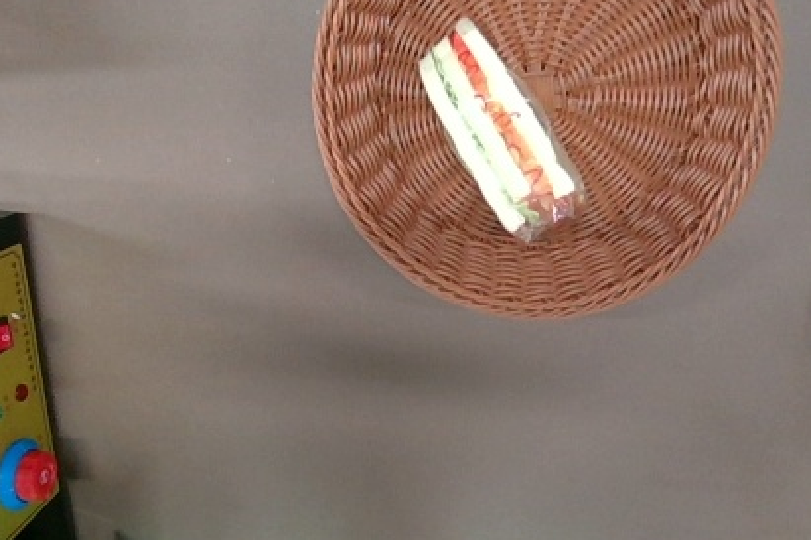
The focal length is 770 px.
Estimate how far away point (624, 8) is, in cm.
49.3
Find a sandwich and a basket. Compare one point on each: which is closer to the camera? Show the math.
Sandwich: at (500, 129), depth ≈ 45.9 cm
Basket: at (665, 166), depth ≈ 53.1 cm
Comparison: 45.9 < 53.1
Answer: sandwich
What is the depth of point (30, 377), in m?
0.626
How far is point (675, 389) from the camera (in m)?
0.608
